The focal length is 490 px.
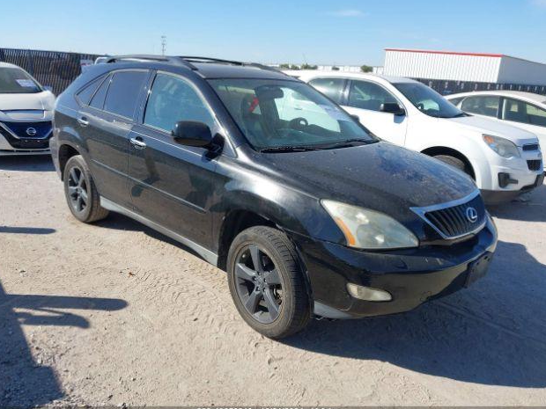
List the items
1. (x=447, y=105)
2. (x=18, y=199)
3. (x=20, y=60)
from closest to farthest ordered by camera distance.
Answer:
(x=18, y=199), (x=447, y=105), (x=20, y=60)

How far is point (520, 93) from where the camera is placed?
31.6ft

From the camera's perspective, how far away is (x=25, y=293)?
12.4 feet

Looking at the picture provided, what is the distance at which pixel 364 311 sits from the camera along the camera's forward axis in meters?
2.92

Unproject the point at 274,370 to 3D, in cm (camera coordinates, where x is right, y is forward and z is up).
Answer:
(1, 302, -102)

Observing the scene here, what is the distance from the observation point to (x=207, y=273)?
14.0ft

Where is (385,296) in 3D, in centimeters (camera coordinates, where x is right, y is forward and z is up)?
(65, 286, -54)

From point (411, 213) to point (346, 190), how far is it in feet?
1.36

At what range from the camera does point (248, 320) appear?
3.41m

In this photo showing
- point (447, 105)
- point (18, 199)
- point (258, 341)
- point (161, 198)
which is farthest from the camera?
point (447, 105)

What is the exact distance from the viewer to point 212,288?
400 cm

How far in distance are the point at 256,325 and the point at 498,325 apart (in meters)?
1.82

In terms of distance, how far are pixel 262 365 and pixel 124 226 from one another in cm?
287

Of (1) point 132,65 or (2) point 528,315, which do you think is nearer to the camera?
(2) point 528,315

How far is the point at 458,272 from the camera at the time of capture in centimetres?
302

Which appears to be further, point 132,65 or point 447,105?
point 447,105

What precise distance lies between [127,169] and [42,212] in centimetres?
199

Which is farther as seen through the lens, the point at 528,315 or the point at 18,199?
the point at 18,199

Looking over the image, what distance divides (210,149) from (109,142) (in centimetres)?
140

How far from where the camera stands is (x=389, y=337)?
3.45 m

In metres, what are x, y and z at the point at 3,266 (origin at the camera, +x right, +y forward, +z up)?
(-2.32, 4.24, -0.53)

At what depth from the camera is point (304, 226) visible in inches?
117

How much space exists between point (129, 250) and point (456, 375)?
307 cm
